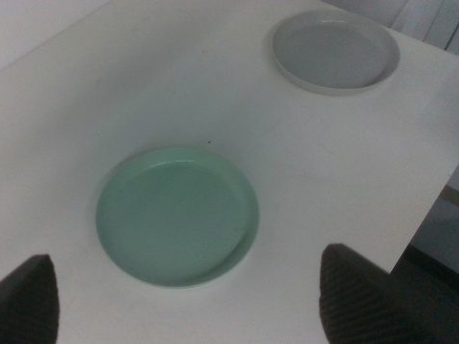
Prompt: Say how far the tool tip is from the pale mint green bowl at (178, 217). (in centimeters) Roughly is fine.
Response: 40

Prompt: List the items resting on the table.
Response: A green plate and a light grey plate.

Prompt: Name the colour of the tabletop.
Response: The tabletop is white.

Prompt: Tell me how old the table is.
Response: Can't tell from the photo.

